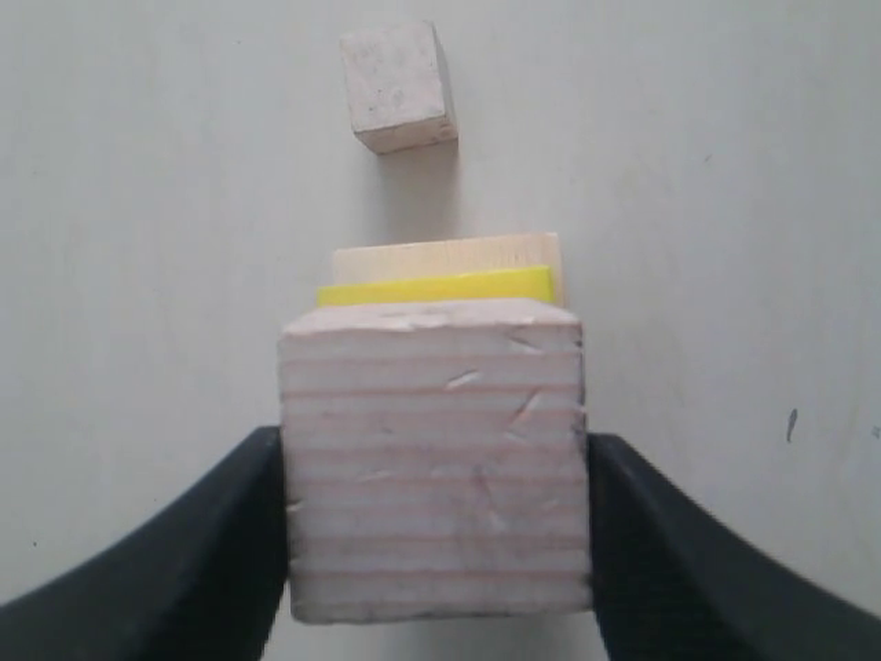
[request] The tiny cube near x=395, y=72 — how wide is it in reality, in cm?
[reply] 4.0 cm
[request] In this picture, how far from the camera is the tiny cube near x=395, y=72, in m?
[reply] 0.272 m
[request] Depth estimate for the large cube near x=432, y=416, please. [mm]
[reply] 113 mm
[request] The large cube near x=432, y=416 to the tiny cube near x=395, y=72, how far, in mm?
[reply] 195 mm
